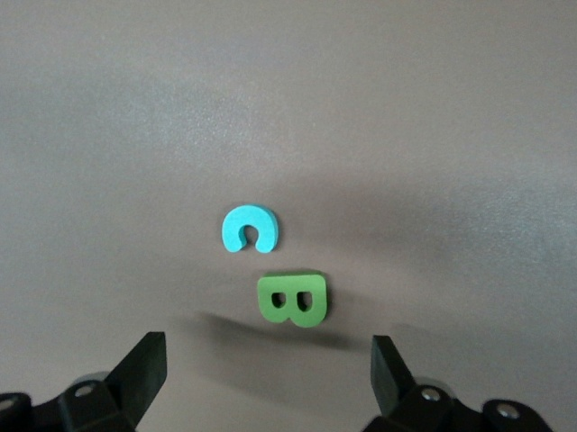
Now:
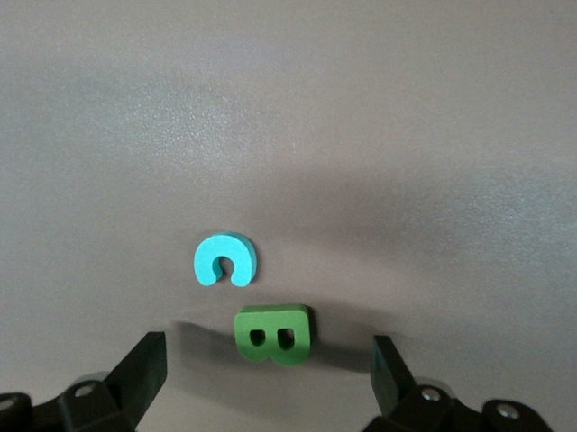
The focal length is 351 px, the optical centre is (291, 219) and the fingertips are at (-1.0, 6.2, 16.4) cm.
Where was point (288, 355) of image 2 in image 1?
[306, 316]
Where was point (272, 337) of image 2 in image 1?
[292, 300]
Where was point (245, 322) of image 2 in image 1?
[267, 286]
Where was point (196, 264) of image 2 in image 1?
[223, 231]
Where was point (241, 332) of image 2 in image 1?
[263, 295]
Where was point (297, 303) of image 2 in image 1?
[315, 270]
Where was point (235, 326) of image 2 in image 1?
[258, 289]
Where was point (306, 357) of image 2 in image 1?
[322, 318]
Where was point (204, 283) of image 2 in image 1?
[230, 250]
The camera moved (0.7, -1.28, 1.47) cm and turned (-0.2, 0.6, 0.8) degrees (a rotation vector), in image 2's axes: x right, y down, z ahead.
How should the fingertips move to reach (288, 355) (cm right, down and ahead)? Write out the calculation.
Same point in image 1: (306, 316)
Lens distortion: small
Without the rotation = (306, 316) rotated by (0.2, -0.6, -0.8) degrees = (304, 314)
Disparity in y = 314 − 355 = -41 px
Pixels from centre = 314 − 219 = 95 px
Depth = (focal length × move down − pixels from centre × move ahead) / disparity = (351 × (-1.28) − 95 × 1.47) / (-41) = (-449.28 − 139.65) / (-41) = -588.93 / (-41) = 14.4 cm
Right of the camera = (x − centre x) × depth / focal length = (288 − 291) × 14.4 / 351 = -0.1 cm
Down from the camera = (y − centre y) × depth / focal length = (355 − 219) × 14.4 / 351 = 5.6 cm
From the fingertips = (right, down, depth) − fingertips = (-0.1, 5.6, 14.4) − (-1.0, 6.2, 16.4) = (0.9, -0.6, -2.0) cm
Between the fingers? yes
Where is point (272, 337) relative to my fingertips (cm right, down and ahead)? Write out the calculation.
Same point in image 1: (292, 300)
Lens distortion: small
Without the rotation = (292, 300) rotated by (0.2, -0.6, -0.8) degrees = (289, 299)
Disparity in y = 299 − 337 = -38 px
Pixels from centre = 299 − 219 = 80 px
Depth = (focal length × move down − pixels from centre × move ahead) / disparity = (351 × (-1.28) − 80 × 1.47) / (-38) = (-449.28 − 117.6) / (-38) = -566.88 / (-38) = 14.9 cm
Right of the camera = (x − centre x) × depth / focal length = (272 − 291) × 14.9 / 351 = -0.8 cm
Down from the camera = (y − centre y) × depth / focal length = (337 − 219) × 14.9 / 351 = 5.0 cm
From the fingertips = (right, down, depth) − fingertips = (-0.8, 5.0, 14.9) − (-1.0, 6.2, 16.4) = (0.2, -1.2, -1.5) cm
Between the fingers? maybe
